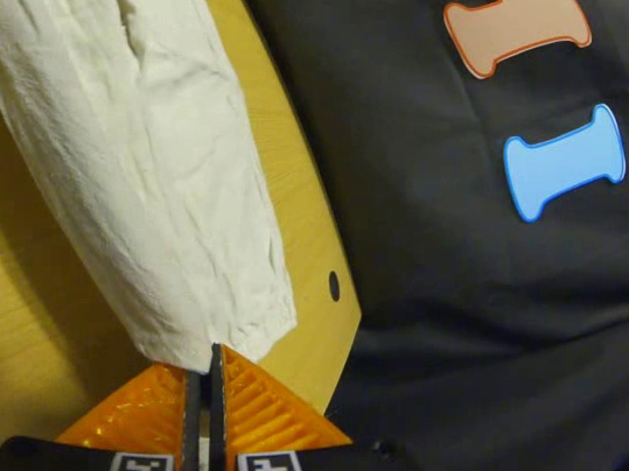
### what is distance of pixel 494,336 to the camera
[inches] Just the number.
32.2

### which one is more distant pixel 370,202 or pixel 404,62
pixel 370,202

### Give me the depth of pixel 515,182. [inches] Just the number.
25.1

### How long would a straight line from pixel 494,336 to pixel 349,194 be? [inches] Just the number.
21.5

